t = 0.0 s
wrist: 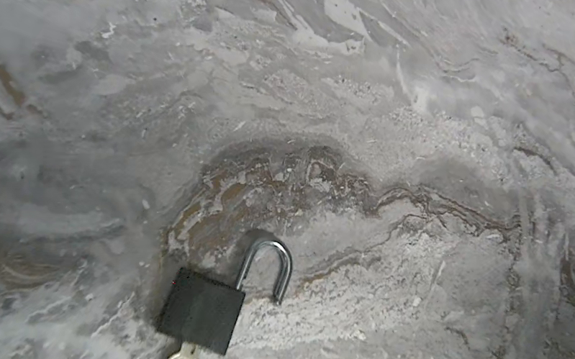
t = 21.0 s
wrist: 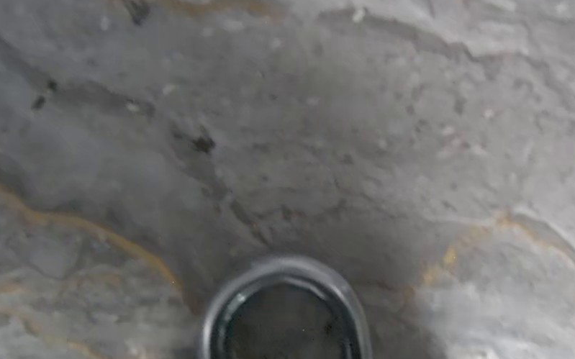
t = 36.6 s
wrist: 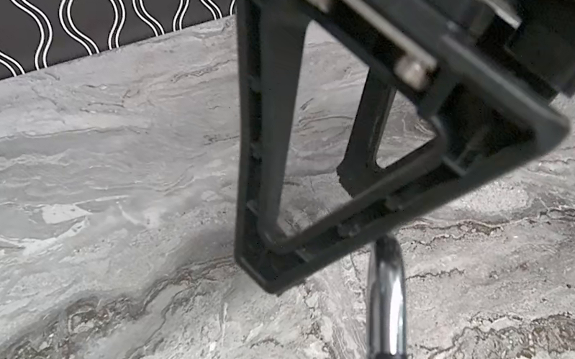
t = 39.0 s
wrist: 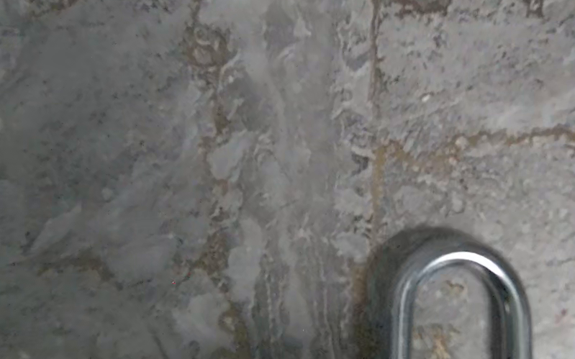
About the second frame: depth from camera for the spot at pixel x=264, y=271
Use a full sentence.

The depth of the spot at pixel x=264, y=271 is 9.2 cm.

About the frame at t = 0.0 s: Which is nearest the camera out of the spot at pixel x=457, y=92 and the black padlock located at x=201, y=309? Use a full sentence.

Of the spot at pixel x=457, y=92 and the black padlock located at x=201, y=309, the shallower in depth is the black padlock located at x=201, y=309.

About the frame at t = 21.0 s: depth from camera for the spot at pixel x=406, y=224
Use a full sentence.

In camera coordinates, the spot at pixel x=406, y=224 has a depth of 9.2 cm.

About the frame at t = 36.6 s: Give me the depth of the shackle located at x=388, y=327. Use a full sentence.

The shackle located at x=388, y=327 has a depth from the camera of 9.3 cm.

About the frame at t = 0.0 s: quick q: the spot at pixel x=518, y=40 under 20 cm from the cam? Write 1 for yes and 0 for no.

0

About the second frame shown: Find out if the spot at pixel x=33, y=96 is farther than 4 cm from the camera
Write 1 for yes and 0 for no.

1

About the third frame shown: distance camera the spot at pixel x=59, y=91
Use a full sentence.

The estimated depth of the spot at pixel x=59, y=91 from the camera is 51.1 cm.

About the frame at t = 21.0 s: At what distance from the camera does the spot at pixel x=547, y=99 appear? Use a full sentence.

The spot at pixel x=547, y=99 appears at a camera distance of 8.8 cm.

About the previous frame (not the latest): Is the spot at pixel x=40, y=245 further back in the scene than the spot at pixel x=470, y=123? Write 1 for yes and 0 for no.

1

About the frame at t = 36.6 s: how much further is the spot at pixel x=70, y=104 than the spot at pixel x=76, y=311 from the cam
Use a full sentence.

Seen from the camera, the spot at pixel x=70, y=104 lies further off than the spot at pixel x=76, y=311 by about 17.8 cm.

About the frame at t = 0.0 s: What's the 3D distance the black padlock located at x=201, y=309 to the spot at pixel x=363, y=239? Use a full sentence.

The estimated distance from the spot at pixel x=363, y=239 to the black padlock located at x=201, y=309 is 9.7 cm.

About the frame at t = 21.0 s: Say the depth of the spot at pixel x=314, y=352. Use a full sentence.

Seen from the camera, the spot at pixel x=314, y=352 lies at a depth of 9.4 cm.

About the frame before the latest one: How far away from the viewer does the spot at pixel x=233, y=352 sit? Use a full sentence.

The range from the camera to the spot at pixel x=233, y=352 is 28.9 cm.

